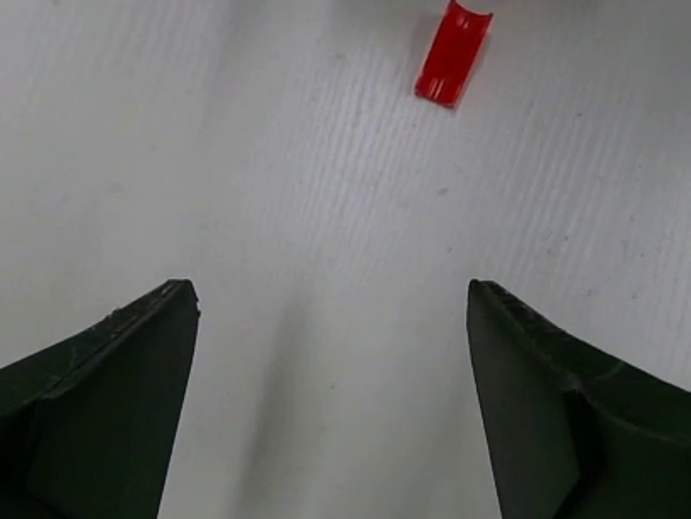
Query: camera to the spot at pixel x=448, y=279 distance pls
[centimeters]
Result: 23.8
Query: Tell me how far into the scene the spot at pixel x=193, y=470 sits, measured from the camera. [centimeters]
Result: 24.6
Query: Looking at this photo, what's the depth of the spot at pixel x=348, y=332? [centimeters]
Result: 24.1
Query: What distance is the spot at pixel x=458, y=97 from the camera at? [centimeters]
Result: 23.3
